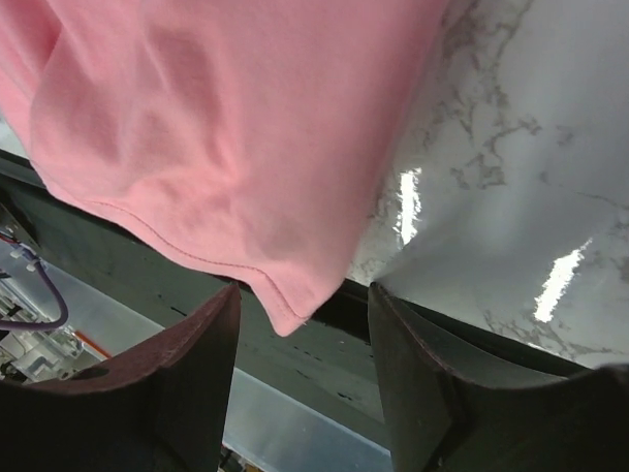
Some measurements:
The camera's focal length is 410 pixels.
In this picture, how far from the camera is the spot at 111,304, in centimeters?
38.9 cm
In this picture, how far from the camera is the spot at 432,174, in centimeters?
10.2 cm
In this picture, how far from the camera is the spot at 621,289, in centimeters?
9.6 cm
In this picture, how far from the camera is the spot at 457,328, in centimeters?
14.1 cm
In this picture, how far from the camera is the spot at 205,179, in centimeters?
14.4 cm
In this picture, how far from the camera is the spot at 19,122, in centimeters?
18.5 cm
